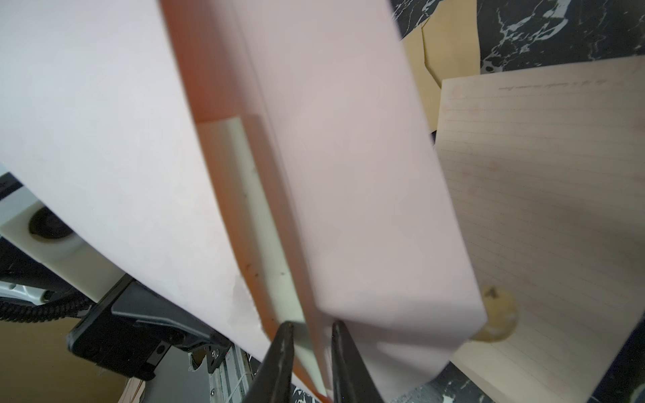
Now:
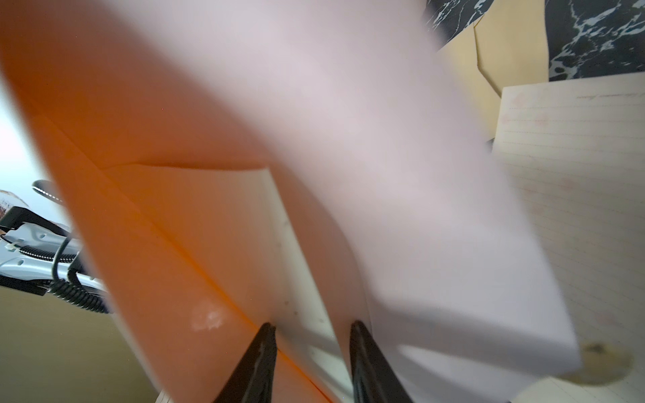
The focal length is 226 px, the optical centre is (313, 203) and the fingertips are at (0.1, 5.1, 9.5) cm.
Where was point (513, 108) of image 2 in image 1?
[451, 99]
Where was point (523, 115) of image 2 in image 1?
[459, 105]
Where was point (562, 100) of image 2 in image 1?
[488, 91]
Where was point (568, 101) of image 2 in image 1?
[493, 92]
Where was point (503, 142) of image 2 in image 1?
[444, 131]
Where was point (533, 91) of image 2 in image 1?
[466, 83]
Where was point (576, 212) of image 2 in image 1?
[500, 191]
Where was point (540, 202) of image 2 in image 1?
[473, 183]
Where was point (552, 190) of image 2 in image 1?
[483, 173]
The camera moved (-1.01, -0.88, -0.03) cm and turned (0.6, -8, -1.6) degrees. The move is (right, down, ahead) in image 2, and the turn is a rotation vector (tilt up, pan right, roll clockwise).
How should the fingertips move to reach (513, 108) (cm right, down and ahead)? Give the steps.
In image 1: (451, 99)
Lens distortion: small
With the camera's turn undone = (451, 99) rotated by (-0.6, 8, 1.6) degrees = (501, 96)
Disparity in x = 501 - 513 = -12 px
Pixels from centre = 501 - 313 = 188 px
Depth = (focal length · move right - pixels from centre · move ahead) / disparity = (226 · (-1.01) - 188 · (-0.03)) / (-12) = (-228.26 - (-5.64)) / (-12) = -222.62 / (-12) = 18.6 cm
Right of the camera ≈ 16.6 cm
Down from the camera ≈ -7.3 cm
Offset = (right, down, depth) - fingertips = (16.6, -7.3, 18.6) - (0.1, 5.1, 9.5) = (16.5, -12.4, 9.1) cm
Is that point where the fingertips would close? no
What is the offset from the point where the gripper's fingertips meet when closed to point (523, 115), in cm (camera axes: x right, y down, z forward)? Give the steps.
In image 1: (459, 105)
Lens distortion: small, but non-square pixels can throw off triangulation
Depth ≈ 17.1 cm
Right of the camera ≈ 16.0 cm
Down from the camera ≈ -6.3 cm
Offset = (right, down, depth) - fingertips = (16.0, -6.3, 17.1) - (0.1, 5.1, 9.5) = (15.9, -11.4, 7.6) cm
Is that point where the fingertips would close? no
